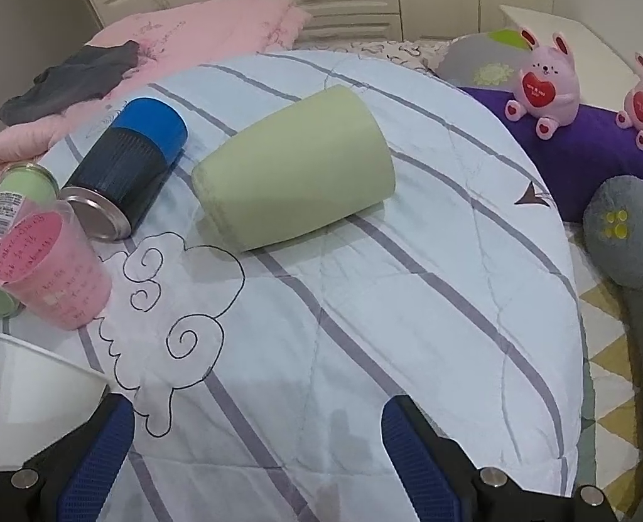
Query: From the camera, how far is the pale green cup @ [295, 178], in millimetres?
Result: 200 mm
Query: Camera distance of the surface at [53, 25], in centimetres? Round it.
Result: 214 cm
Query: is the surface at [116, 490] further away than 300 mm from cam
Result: no
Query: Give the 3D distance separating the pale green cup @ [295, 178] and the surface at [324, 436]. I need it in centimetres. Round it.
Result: 13 cm
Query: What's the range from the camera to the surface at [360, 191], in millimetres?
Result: 212 mm
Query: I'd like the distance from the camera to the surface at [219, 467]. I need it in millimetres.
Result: 158 mm
